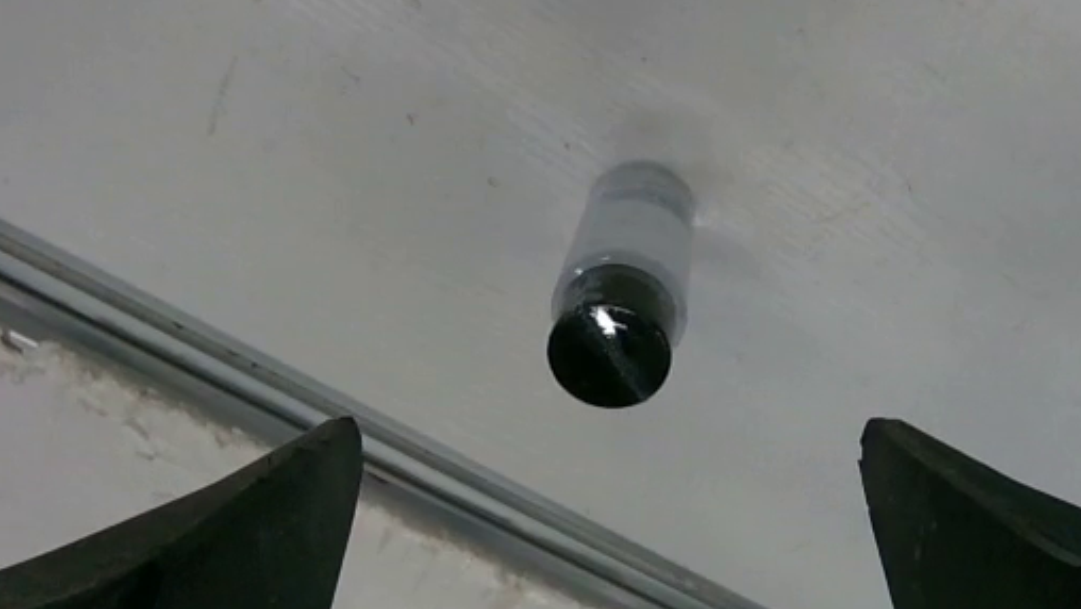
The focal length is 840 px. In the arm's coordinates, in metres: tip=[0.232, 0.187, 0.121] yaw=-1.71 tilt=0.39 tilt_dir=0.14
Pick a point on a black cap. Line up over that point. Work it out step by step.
Black cap: pixel (609, 352)
Going straight down, the gripper lands at: (629, 327)
Offset right in the picture ≈ -0.004 m
Offset up in the picture ≈ -0.006 m
Picture right, in the arm's axes = (cos(yaw), sin(yaw)) = (cos(-1.71), sin(-1.71)) = (-0.139, -0.990)
Picture up, in the arm's axes = (-sin(yaw), cos(yaw)) = (0.990, -0.139)
Move = offset right · picture right + offset up · picture up = -0.004 · (-0.139, -0.990) + (-0.006) · (0.990, -0.139) = (-0.005, 0.005) m
New position = tip + move = (0.232, 0.187) + (-0.005, 0.005) = (0.227, 0.192) m
Distance to move = √((-0.005)² + 0.005²) = 0.007 m
Lined up to begin with (within 0.02 m)? 0.007 < 0.02, so yes
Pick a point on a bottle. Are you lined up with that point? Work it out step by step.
Bottle: pixel (622, 282)
Going straight down, the gripper lands at: (629, 327)
Offset right in the picture ≈ -0.002 m
Offset up in the picture ≈ 0.007 m
Picture right, in the arm's axes = (cos(yaw), sin(yaw)) = (cos(-1.71), sin(-1.71)) = (-0.139, -0.990)
Picture up, in the arm's axes = (-sin(yaw), cos(yaw)) = (0.990, -0.139)
Move = offset right · picture right + offset up · picture up = -0.002 · (-0.139, -0.990) + 0.007 · (0.990, -0.139) = (0.007, 0.001) m
New position = tip + move = (0.232, 0.187) + (0.007, 0.001) = (0.239, 0.188) m
Distance to move = √(0.007² + 0.001²) = 0.007 m
Lined up (within 0.02 m)? 0.007 < 0.02, so yes
